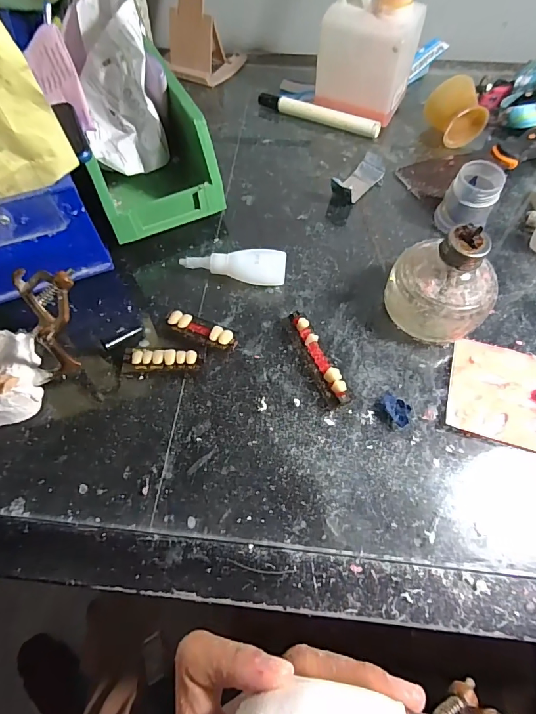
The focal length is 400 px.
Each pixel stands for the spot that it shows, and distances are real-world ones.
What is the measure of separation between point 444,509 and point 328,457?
0.256ft

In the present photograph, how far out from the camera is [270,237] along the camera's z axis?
0.375m

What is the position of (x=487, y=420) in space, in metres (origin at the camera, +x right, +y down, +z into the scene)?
(0.152, 0.045, 0.280)

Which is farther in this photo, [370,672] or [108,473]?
[108,473]

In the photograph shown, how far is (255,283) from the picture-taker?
0.335 m

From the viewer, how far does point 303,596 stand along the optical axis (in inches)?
9.25

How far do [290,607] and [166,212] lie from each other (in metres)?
0.314

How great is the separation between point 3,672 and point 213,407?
0.931 meters

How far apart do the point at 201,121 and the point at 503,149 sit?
30.3 centimetres

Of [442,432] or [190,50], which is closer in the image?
[442,432]

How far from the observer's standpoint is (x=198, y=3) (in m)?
0.460

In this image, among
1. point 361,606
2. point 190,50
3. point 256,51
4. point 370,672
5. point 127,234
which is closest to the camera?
point 370,672

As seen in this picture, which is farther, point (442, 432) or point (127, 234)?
point (127, 234)

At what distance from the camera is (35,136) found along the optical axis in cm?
25.1

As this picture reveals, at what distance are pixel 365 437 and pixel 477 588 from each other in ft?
0.348

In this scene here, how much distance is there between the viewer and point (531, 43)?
514mm

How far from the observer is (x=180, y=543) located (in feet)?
0.816

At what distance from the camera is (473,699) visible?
17.3 cm

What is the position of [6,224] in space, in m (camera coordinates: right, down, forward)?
(-0.183, -0.093, 0.282)

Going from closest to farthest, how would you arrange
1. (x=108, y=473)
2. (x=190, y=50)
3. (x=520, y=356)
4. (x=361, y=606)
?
(x=361, y=606) < (x=108, y=473) < (x=520, y=356) < (x=190, y=50)

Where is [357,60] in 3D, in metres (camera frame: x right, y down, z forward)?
(0.089, -0.296, 0.401)

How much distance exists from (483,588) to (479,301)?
0.181m

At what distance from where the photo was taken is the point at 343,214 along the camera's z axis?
387 mm
